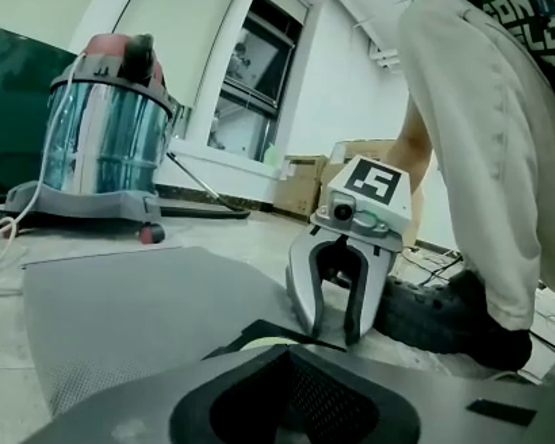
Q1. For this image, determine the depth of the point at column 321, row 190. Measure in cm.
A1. 151.3 cm

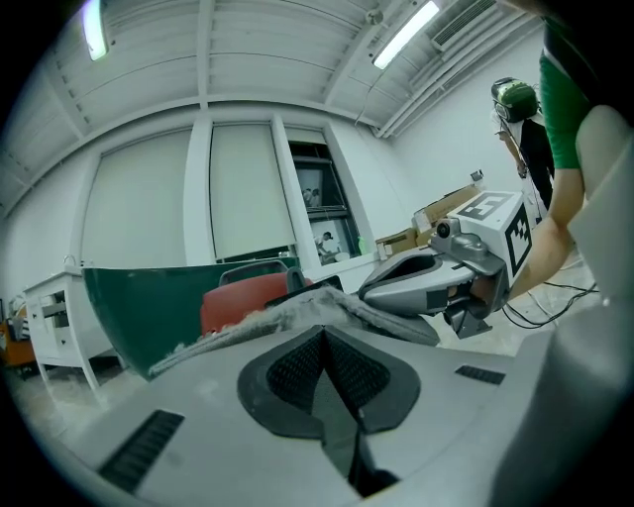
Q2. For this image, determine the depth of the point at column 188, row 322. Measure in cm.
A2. 41.1 cm

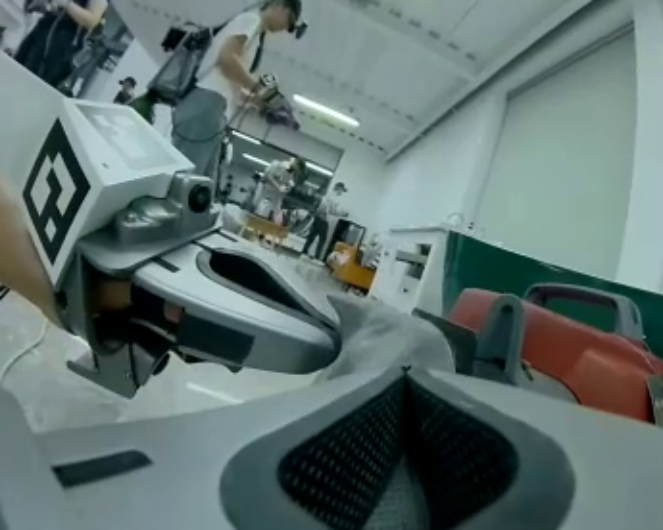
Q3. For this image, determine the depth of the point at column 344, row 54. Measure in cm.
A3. 336.3 cm

